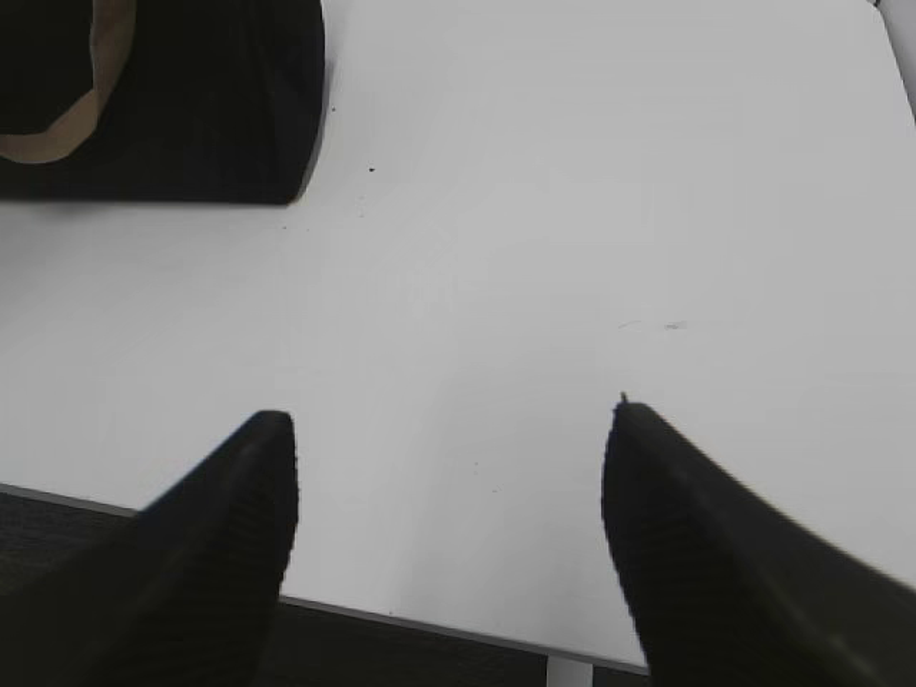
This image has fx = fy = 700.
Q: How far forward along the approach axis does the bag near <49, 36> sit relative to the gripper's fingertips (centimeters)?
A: 28.9
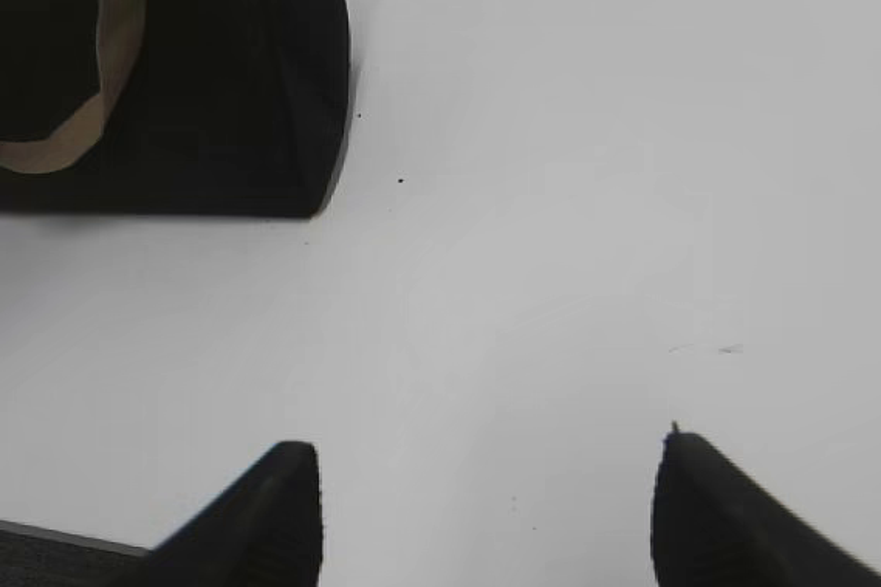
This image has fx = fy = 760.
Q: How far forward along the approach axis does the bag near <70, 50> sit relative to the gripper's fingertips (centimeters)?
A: 29.1
